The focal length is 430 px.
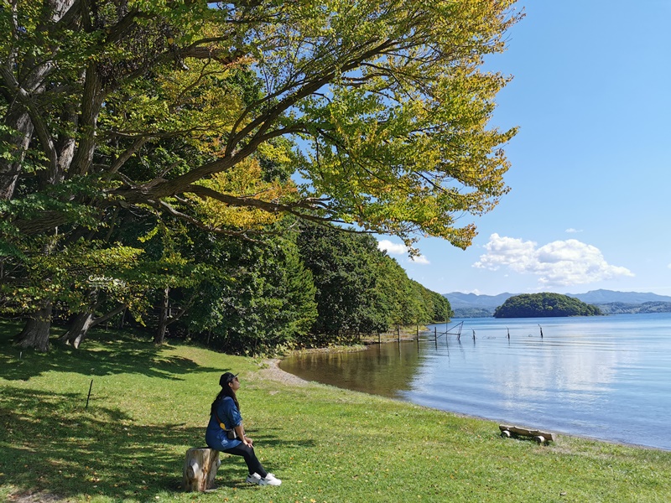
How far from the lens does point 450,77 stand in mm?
8492

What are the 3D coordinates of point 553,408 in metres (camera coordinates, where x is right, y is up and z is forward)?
(11.19, -8.08, 22.23)

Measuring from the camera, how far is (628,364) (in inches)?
1596

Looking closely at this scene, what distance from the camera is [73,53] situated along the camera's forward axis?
7.12 metres

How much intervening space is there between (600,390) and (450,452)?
22283 mm

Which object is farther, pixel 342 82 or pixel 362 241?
pixel 362 241

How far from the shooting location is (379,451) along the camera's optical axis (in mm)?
9906

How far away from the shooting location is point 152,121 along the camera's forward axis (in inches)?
486

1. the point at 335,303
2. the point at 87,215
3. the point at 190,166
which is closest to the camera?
the point at 87,215

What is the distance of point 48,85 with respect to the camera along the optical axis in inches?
404

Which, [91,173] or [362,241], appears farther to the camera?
[362,241]

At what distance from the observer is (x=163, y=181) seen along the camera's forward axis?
32.5ft

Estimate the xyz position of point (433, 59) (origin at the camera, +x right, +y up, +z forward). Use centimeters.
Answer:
(196, 384, 866)

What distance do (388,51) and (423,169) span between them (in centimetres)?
241

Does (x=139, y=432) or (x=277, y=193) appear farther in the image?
(x=277, y=193)

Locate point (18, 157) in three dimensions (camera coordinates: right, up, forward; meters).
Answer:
(-5.75, 1.71, 7.86)

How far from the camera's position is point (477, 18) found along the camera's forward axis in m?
7.77

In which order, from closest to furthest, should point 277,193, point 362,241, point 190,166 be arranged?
1. point 277,193
2. point 190,166
3. point 362,241

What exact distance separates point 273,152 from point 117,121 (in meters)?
4.12

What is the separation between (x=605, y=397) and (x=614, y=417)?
5373 mm

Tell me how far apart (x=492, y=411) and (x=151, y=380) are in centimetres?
1622

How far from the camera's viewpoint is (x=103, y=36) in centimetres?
782

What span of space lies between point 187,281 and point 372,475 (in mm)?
9214
